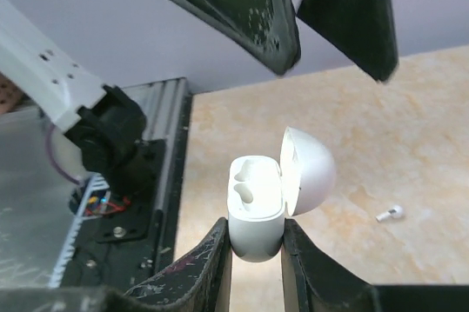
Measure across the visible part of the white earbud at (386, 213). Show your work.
Actual size ≈ 3.1 cm
Opposite edges: (377, 215), (403, 210)
Apparent size = sqrt((403 - 377)^2 + (215 - 210)^2) = 26 px
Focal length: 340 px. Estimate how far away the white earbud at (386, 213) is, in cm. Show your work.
Depth = focal length * actual size / apparent size = 340 * 3.1 / 26 = 40.5 cm
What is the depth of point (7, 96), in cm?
72.0
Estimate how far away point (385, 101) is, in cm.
56.5
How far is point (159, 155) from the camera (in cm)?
55.0
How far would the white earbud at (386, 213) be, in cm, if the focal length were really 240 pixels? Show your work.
Depth = focal length * actual size / apparent size = 240 * 3.1 / 26 = 28.6 cm
